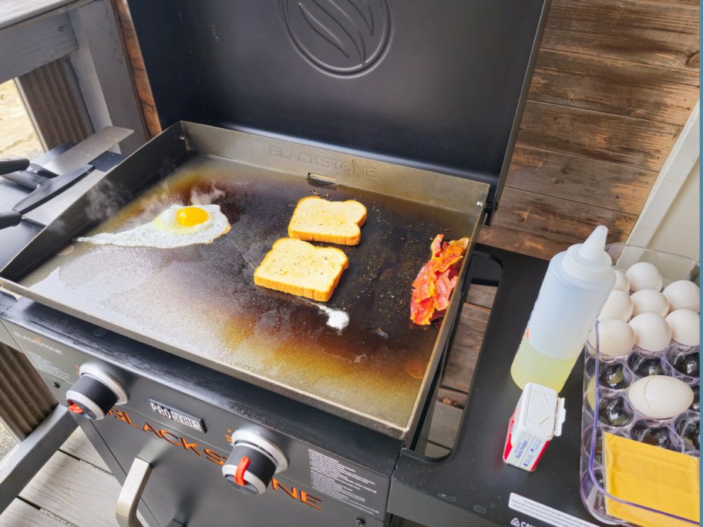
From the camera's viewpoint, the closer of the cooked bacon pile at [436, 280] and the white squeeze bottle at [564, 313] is the white squeeze bottle.
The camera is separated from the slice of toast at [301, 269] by 89.8 cm.
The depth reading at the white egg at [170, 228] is 97.5 cm.
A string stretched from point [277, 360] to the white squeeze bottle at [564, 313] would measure 33.4 cm.
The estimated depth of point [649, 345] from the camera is 77.7 cm.
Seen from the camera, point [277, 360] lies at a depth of 79.6 cm.
